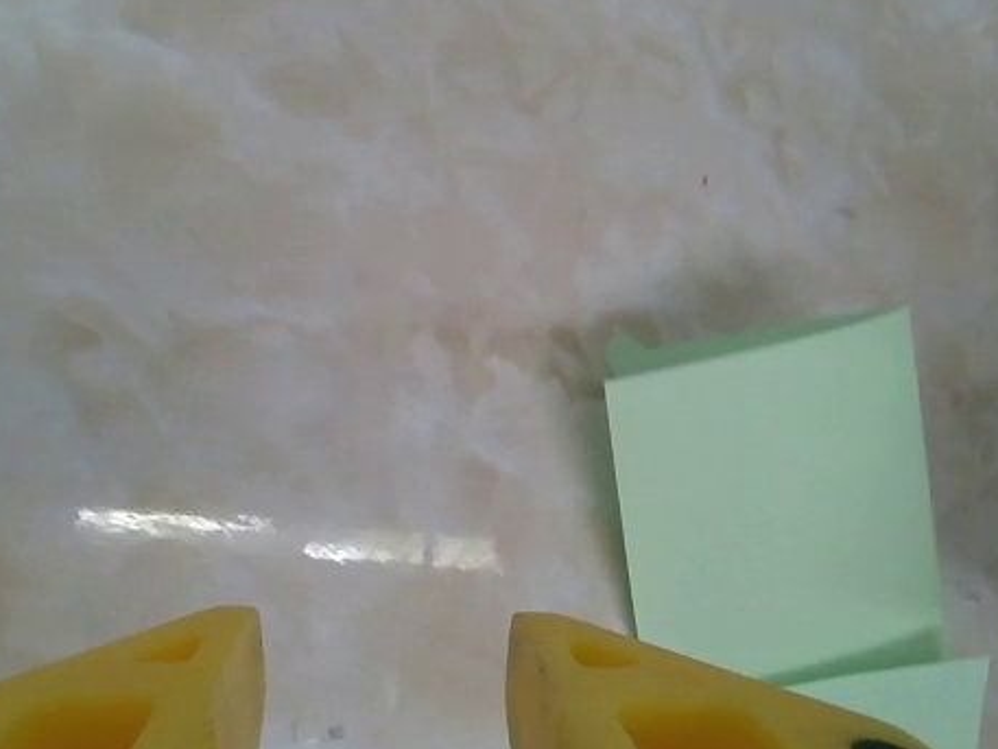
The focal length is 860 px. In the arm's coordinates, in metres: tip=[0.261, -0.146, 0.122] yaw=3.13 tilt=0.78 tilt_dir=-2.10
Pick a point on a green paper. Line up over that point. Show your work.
Green paper: at (931, 702)
Spot straight below the gripper: (163, 582)
Gap right in the picture ≈ 0.214 m
Gap up in the picture ≈ -0.038 m
Picture right, in the arm's axes = (cos(yaw), sin(yaw)) = (cos(3.13), sin(3.13)) = (-1.000, 0.012)
Picture up, in the arm's axes = (-sin(yaw), cos(yaw)) = (-0.012, -1.000)
Move = gap right * picture right + gap up * picture up = 0.214 * (-1.000, 0.012) + (-0.038) * (-0.012, -1.000) = (-0.214, 0.041) m
New position = tip + move = (0.261, -0.146) + (-0.214, 0.041) = (0.047, -0.105) m
Length of the move = sqrt((-0.214)^2 + 0.041^2) = 0.218 m
Lined up to begin with (within 0.02 m)? 0.218 >= 0.02, so no
